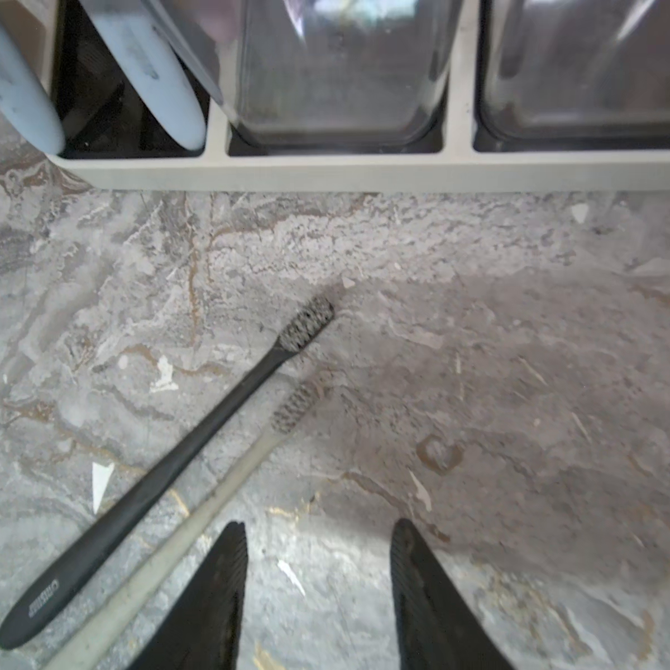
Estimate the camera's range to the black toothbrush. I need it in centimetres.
14.9 centimeters
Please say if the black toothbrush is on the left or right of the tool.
Left
